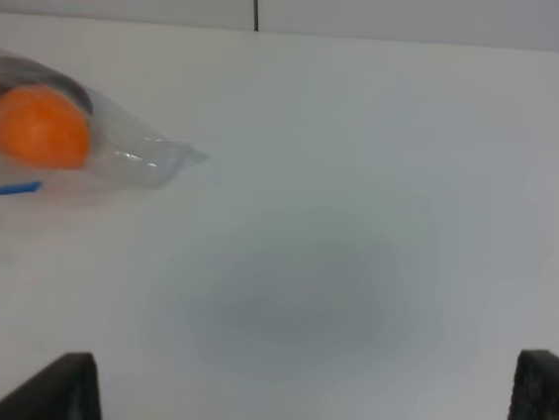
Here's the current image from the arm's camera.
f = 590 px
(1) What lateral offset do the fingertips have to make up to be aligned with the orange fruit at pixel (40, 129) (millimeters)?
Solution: 198 millimetres left
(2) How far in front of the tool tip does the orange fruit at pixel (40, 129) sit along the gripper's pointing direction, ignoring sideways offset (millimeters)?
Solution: 382 millimetres
